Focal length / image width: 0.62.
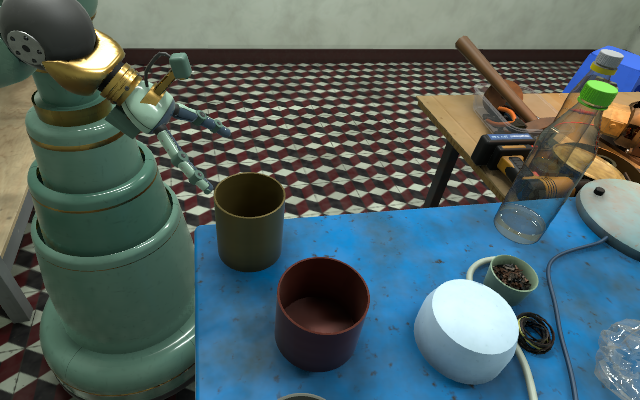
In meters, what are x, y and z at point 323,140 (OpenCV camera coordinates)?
(0.019, -0.315, 2.126)

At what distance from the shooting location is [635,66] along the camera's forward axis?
7.223 feet

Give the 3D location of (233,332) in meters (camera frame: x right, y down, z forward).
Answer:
(-0.091, 0.139, 0.421)

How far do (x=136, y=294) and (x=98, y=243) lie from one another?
15.0cm

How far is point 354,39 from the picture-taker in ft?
9.389

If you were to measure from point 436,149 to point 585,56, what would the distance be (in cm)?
240.6

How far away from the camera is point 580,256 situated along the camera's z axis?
56.6cm

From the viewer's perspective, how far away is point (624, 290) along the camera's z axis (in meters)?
0.526

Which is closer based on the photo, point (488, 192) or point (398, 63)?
point (488, 192)

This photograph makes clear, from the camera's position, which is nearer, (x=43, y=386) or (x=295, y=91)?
(x=43, y=386)

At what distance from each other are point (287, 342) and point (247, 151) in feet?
5.465

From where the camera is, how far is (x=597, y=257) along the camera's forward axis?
0.568 meters

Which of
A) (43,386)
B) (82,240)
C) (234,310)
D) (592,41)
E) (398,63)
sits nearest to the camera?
(234,310)

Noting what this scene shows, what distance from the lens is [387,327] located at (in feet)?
1.463

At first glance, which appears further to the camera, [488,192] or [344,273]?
[488,192]

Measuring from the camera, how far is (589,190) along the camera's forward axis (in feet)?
2.136

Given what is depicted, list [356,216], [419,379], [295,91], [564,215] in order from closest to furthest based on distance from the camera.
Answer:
[419,379]
[356,216]
[564,215]
[295,91]

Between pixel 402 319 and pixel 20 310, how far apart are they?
1203 mm

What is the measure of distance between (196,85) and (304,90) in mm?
659

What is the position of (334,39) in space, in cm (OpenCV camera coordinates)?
(10.2, -112.8, 282.1)

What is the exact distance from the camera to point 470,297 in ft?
1.359

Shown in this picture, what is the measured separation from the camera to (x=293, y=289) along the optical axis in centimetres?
43.7

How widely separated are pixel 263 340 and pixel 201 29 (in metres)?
2.542
